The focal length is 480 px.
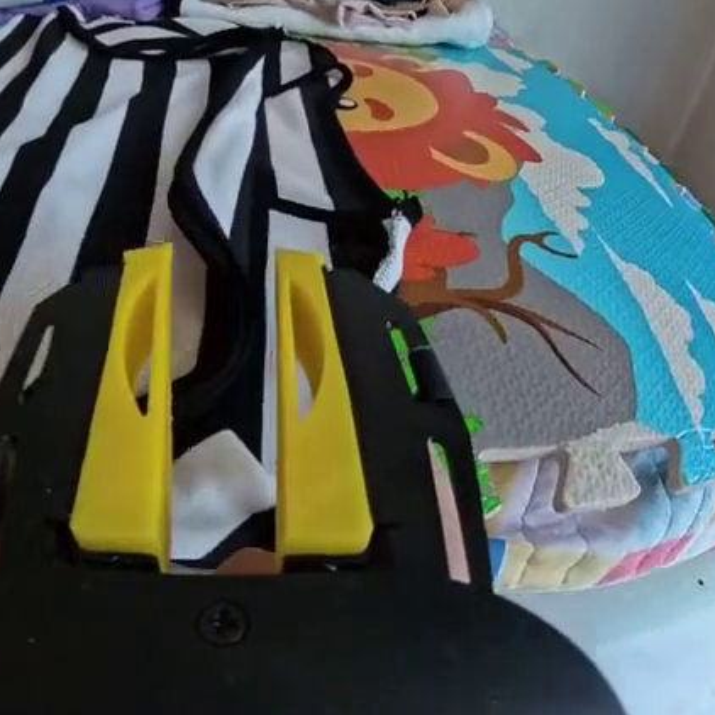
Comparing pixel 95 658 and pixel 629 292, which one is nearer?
pixel 95 658

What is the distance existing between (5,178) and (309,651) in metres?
0.377

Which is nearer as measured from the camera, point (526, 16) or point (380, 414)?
point (380, 414)

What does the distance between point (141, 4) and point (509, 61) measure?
720mm

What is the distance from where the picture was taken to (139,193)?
30.2 centimetres

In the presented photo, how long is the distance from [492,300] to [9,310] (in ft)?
1.039

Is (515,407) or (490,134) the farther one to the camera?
(490,134)

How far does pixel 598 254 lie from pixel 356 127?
0.269m

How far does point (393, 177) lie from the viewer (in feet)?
1.361

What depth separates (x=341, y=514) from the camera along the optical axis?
0.230ft

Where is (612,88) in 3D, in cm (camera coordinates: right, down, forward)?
(100.0, -89.7, 149.3)

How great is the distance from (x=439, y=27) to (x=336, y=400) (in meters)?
0.910

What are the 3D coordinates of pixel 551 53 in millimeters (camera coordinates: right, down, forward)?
(714, -951, 1362)

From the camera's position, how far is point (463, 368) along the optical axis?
0.302m

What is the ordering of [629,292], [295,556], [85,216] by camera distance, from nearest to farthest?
1. [295,556]
2. [85,216]
3. [629,292]

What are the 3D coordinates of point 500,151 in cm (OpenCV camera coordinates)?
(16.9, -21.7, 49.9)

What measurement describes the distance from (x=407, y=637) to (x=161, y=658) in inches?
1.11

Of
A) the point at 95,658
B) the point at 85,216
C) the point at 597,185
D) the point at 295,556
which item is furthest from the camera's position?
the point at 597,185

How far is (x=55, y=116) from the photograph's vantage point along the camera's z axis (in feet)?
1.093

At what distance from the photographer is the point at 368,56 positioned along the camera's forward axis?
0.630m

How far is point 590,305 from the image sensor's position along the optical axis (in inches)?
14.49

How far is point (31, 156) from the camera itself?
294mm

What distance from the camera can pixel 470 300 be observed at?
0.338 m
